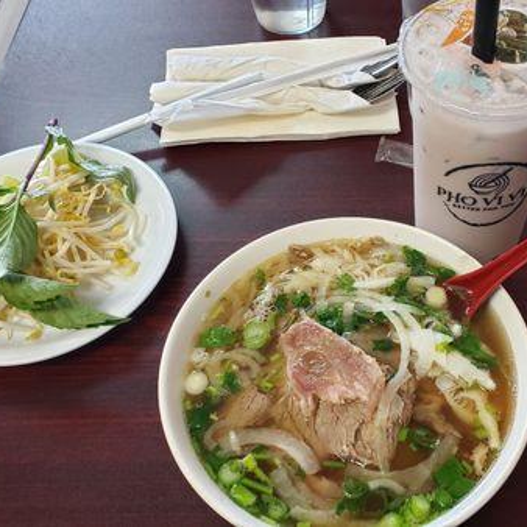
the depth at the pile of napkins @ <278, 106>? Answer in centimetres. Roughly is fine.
I'd estimate 63 centimetres.
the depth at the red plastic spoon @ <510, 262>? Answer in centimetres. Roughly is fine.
I'd estimate 49 centimetres.
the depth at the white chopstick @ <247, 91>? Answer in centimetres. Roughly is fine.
I'd estimate 63 centimetres.
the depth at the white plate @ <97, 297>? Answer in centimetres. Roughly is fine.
I'd estimate 54 centimetres.
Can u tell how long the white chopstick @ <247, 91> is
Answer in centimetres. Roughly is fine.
It measures roughly 22 centimetres.
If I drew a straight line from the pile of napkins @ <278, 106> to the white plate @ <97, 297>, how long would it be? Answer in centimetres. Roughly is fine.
My estimate is 18 centimetres.
